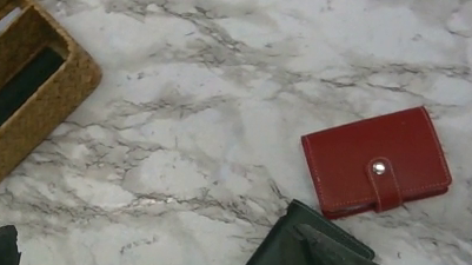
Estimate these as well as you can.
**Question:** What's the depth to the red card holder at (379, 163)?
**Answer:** Somewhere near 37.8 centimetres.

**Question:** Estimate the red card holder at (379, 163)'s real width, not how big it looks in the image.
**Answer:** Around 10.5 centimetres across.

